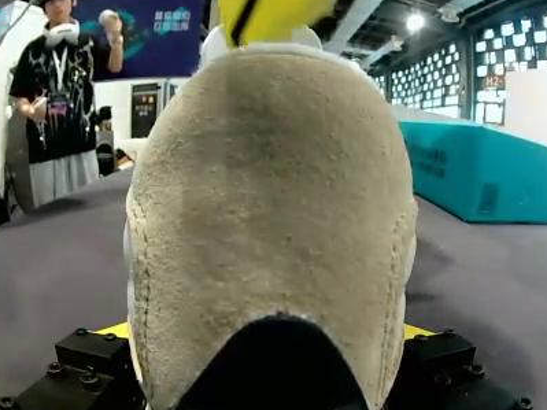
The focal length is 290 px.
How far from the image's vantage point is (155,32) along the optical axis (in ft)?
5.067

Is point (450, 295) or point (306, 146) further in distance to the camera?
point (450, 295)

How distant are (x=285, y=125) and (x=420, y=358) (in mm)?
71

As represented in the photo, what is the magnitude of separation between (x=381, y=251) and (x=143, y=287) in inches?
2.10

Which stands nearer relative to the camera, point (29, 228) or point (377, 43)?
point (29, 228)

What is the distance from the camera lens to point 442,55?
488.7 cm

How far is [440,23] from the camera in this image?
4117mm

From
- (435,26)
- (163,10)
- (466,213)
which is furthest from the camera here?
(435,26)

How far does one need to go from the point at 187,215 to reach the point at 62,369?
60 mm

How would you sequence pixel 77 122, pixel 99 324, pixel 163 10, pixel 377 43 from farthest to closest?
pixel 377 43 > pixel 163 10 > pixel 77 122 > pixel 99 324

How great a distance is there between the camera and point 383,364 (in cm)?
6.2

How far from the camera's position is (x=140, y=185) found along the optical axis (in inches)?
2.42

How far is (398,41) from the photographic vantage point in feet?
17.717

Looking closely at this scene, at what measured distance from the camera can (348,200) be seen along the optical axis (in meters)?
0.057

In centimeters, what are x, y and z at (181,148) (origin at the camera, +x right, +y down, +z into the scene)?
(-1.9, -1.2, 5.9)

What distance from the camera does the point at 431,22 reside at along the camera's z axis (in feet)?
13.813

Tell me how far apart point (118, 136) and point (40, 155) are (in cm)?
352.9

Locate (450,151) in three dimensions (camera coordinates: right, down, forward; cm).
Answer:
(28.1, -8.7, 39.2)

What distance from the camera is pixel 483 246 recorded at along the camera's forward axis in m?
0.270

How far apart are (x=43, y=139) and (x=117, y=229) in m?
1.249

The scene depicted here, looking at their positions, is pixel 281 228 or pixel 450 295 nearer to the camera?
pixel 281 228

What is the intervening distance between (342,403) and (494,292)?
0.212m

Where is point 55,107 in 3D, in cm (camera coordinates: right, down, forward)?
(-103.9, -47.7, 103.5)
